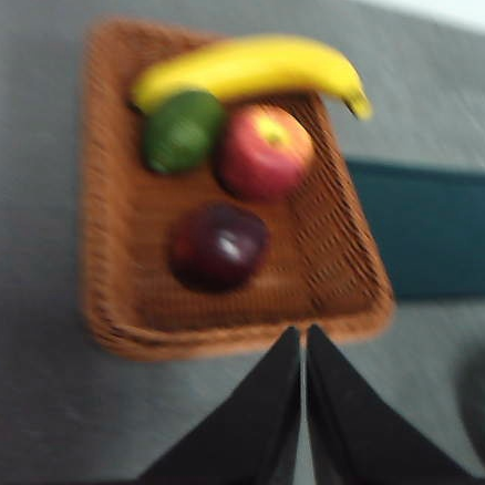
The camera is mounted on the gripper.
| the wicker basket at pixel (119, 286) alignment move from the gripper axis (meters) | left by 0.11, down by 0.07 |
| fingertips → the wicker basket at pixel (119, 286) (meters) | 0.21 |
